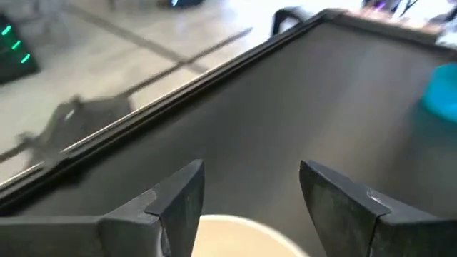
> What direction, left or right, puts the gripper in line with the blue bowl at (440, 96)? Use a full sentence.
From the hand's current position, the blue bowl at (440, 96) is to the right.
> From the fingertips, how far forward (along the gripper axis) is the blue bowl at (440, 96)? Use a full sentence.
The blue bowl at (440, 96) lies ahead of the gripper tips, along the gripper axis, by 24.7 cm.
